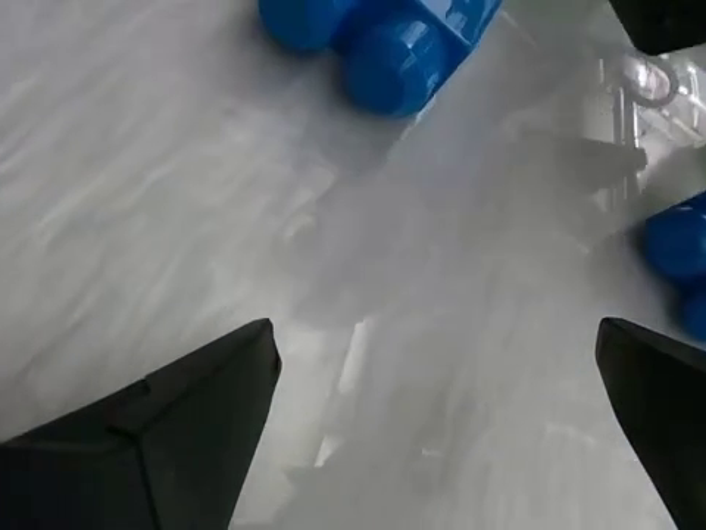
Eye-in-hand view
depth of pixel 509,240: 15.9 cm.
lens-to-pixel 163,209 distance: 11.3 cm.
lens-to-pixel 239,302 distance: 11.2 cm.
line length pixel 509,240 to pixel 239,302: 9.4 cm.
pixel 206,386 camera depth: 7.8 cm.
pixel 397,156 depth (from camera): 15.0 cm.
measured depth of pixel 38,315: 9.5 cm.
